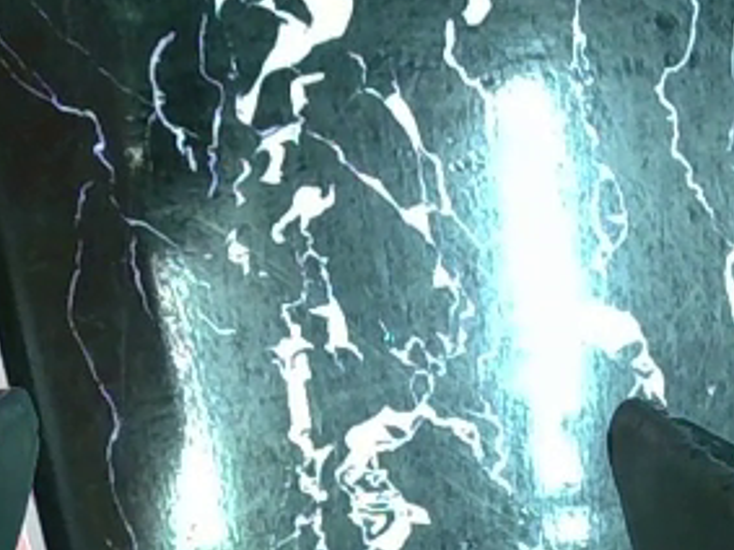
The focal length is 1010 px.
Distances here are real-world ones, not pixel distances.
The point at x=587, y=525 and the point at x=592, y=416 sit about 3.9 cm from each other.
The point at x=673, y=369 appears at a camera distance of 33.4 cm.
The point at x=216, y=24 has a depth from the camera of 29.7 cm.
